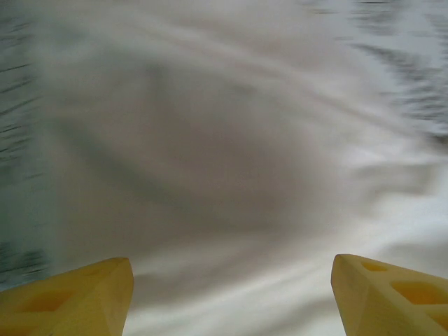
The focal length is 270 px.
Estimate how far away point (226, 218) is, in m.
0.120
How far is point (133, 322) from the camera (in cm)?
11.5
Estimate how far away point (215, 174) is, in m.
0.120
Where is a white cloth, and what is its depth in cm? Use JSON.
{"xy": [221, 143], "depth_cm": 12.1}
